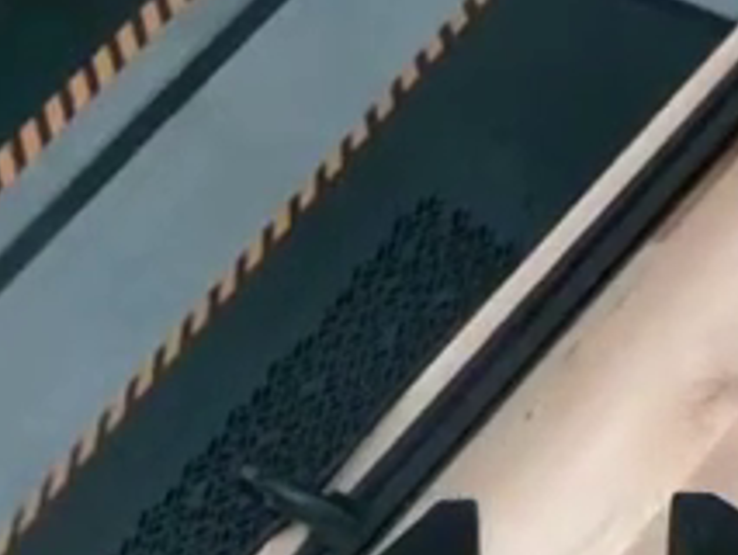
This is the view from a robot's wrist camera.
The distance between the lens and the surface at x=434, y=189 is 0.992 meters.
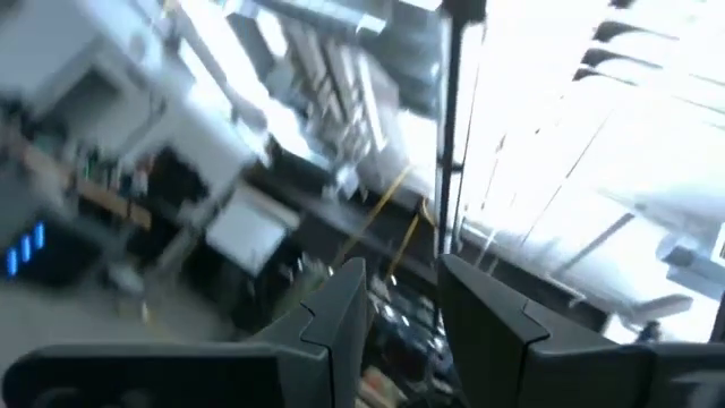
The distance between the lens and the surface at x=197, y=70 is 3.765 meters.
